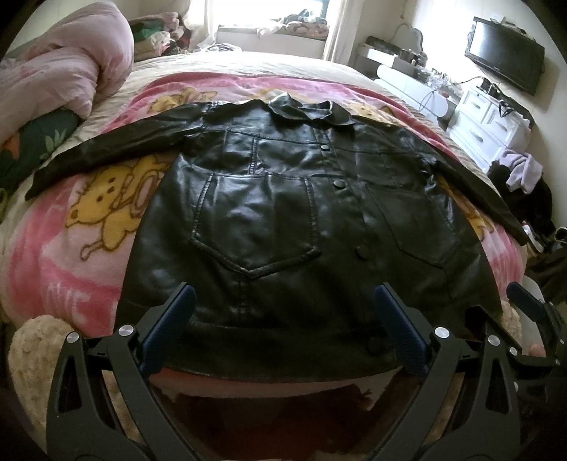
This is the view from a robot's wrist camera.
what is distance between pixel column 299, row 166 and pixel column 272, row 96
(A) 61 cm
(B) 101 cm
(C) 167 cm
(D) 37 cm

D

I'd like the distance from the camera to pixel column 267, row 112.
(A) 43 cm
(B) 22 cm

A

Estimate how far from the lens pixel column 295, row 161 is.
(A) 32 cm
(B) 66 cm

A

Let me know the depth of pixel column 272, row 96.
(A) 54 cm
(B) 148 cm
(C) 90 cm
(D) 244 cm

A

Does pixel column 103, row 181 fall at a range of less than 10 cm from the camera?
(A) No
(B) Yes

A

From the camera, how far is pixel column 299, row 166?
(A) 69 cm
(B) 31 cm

B

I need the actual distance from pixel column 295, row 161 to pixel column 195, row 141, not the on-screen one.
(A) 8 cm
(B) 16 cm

B

